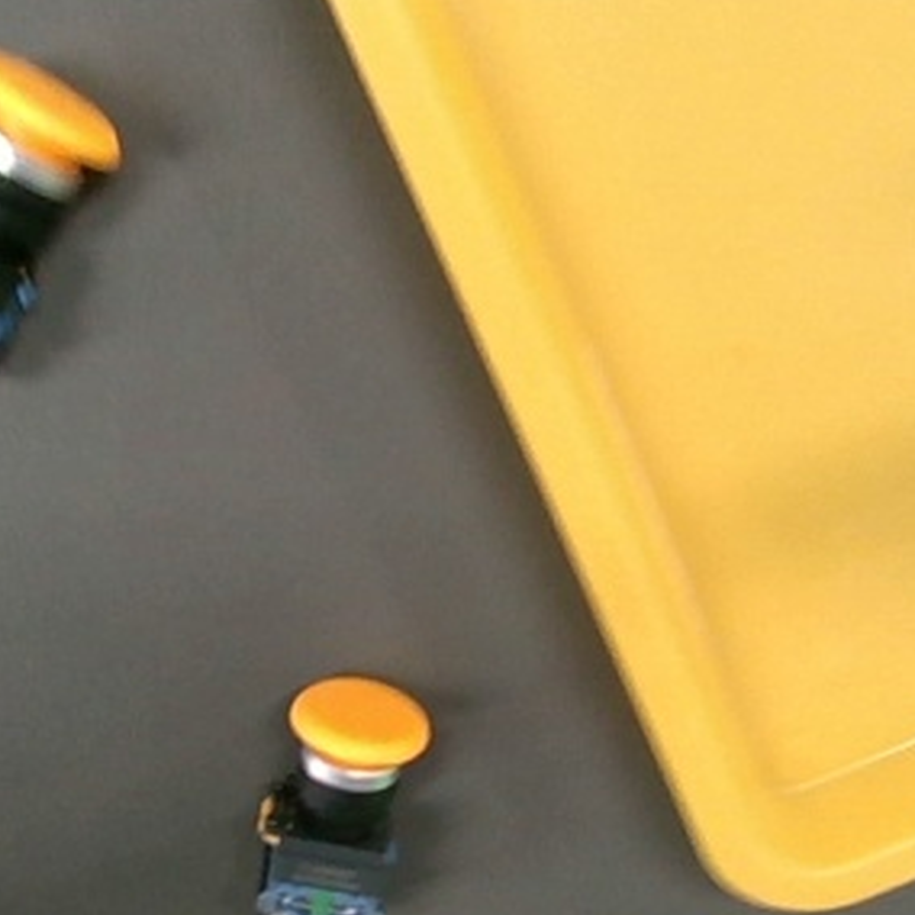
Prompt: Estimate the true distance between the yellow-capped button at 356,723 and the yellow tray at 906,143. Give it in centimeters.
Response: roughly 21.3 cm

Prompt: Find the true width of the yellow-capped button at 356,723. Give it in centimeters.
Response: roughly 4.0 cm

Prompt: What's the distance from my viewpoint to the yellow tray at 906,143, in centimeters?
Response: roughly 32.2 cm

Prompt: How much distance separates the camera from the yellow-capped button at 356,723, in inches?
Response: roughly 13.8 in

